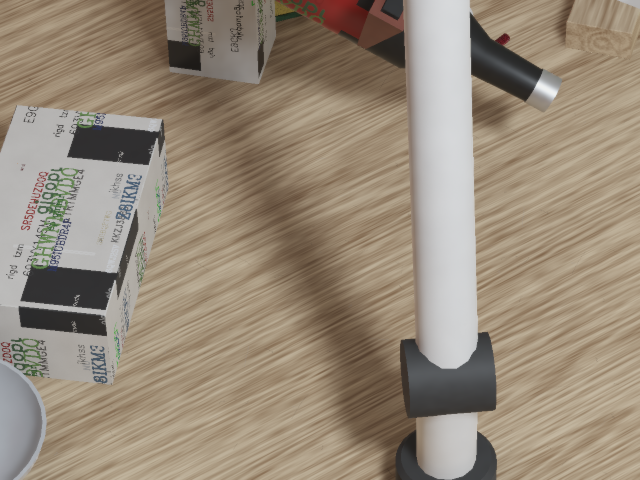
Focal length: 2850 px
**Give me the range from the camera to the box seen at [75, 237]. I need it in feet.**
Approx. 7.0 feet

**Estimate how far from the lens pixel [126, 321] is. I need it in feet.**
Approx. 7.1 feet

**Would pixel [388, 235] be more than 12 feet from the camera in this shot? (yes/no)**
No

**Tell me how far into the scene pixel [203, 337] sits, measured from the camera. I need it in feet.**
Approx. 7.1 feet

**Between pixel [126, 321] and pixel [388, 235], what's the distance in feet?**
Approx. 0.7 feet

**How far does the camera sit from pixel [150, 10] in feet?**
Approx. 8.0 feet

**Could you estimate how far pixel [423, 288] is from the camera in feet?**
Approx. 6.3 feet

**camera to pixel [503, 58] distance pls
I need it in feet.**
Approx. 7.2 feet

